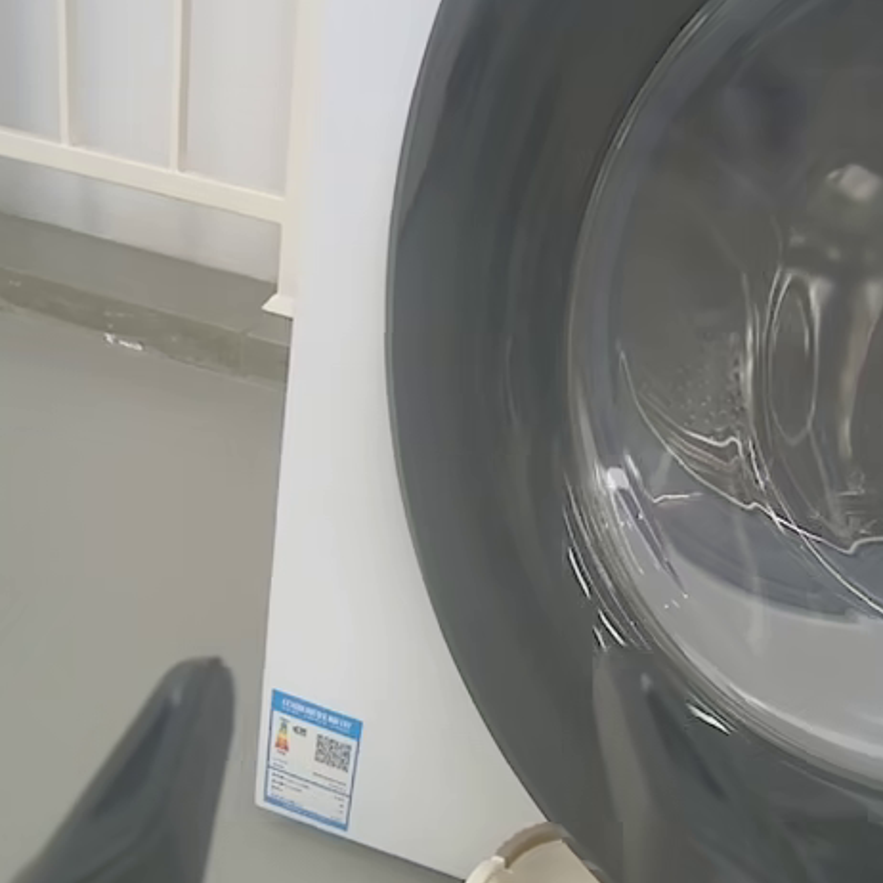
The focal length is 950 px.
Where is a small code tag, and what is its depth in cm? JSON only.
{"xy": [316, 738], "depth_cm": 62.7}
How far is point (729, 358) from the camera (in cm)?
47.2
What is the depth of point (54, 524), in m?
0.964
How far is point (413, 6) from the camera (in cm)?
40.5
